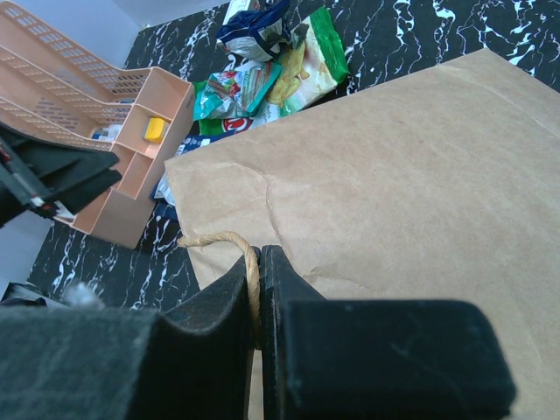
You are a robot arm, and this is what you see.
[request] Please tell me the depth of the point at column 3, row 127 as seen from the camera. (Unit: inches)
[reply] Roughly 12.6 in.
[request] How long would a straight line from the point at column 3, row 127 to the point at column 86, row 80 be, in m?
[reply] They're about 0.525 m apart.
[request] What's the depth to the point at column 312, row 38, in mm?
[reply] The camera is 530 mm from the point at column 312, row 38.
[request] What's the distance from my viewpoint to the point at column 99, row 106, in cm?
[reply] The depth is 70.0 cm.
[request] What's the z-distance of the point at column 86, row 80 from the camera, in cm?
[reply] It's 76.5 cm away.
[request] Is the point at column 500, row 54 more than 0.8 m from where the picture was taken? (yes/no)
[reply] No
